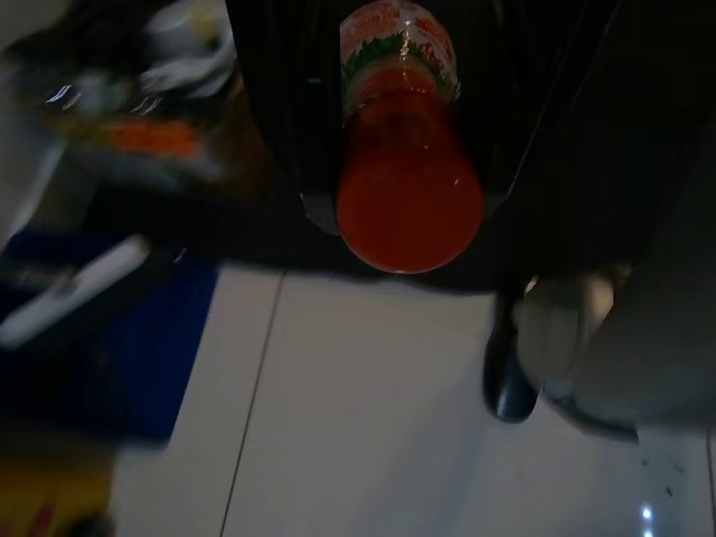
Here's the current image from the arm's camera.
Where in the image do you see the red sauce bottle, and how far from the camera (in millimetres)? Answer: <411, 168>, 68 mm
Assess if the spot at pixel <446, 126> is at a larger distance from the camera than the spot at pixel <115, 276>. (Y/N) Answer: N.
